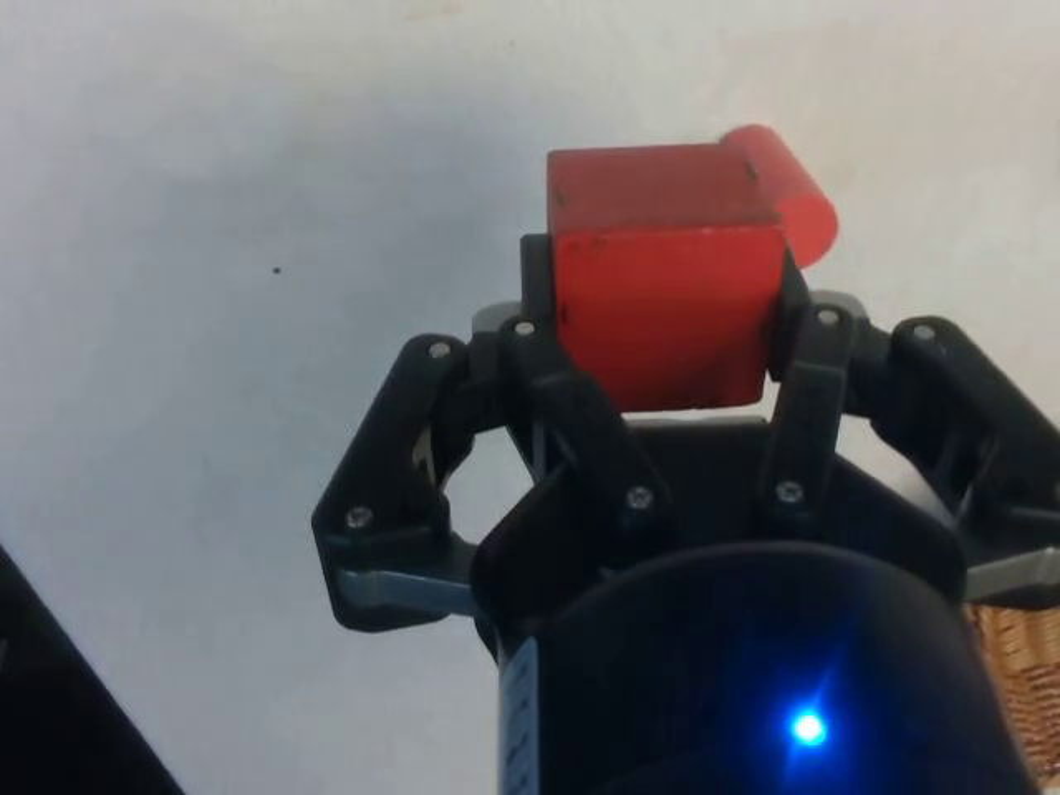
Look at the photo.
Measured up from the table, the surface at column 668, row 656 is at 28.3 centimetres.
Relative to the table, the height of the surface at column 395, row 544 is 24.5 centimetres.
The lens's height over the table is 35.6 centimetres.
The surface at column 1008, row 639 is 1.5 centimetres above the table.
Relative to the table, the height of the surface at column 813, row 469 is 25.2 centimetres.
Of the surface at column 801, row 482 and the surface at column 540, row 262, the surface at column 540, row 262 is lower.
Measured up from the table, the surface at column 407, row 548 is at 24.5 centimetres.
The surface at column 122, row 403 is 0.0 centimetres above the table.
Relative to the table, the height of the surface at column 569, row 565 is 25.7 centimetres.
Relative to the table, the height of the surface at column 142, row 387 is 0.0 centimetres.
